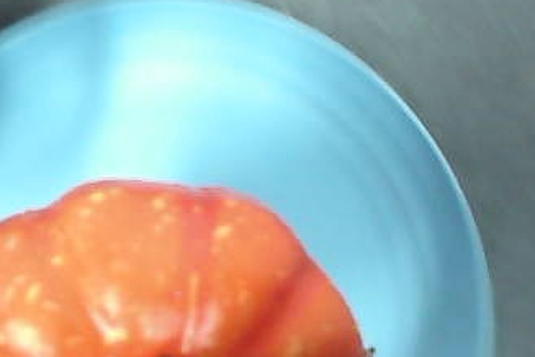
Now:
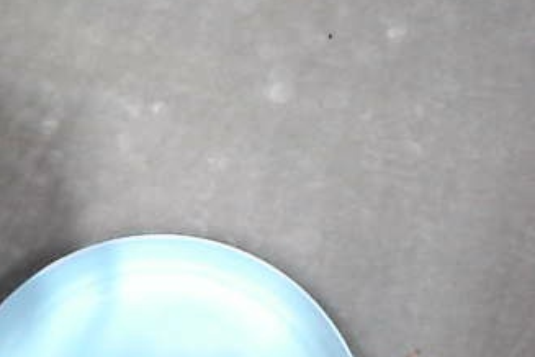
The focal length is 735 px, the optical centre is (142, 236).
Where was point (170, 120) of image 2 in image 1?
out of view
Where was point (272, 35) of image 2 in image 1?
out of view
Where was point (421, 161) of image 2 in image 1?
out of view
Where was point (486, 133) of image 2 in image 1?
out of view
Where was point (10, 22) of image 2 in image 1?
out of view
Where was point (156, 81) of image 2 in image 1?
out of view
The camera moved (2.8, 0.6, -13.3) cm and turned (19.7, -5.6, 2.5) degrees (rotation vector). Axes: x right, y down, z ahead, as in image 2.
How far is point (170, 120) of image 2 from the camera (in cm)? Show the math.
Same point in image 1: out of view, so can't triangulate
Estimated depth ≈ 45.6 cm
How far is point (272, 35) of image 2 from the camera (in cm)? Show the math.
Same point in image 1: out of view, so can't triangulate
Estimated depth ≈ 48.1 cm
